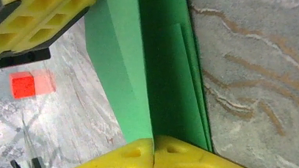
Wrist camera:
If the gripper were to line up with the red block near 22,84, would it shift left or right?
left
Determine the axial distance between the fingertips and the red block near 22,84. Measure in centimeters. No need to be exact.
29
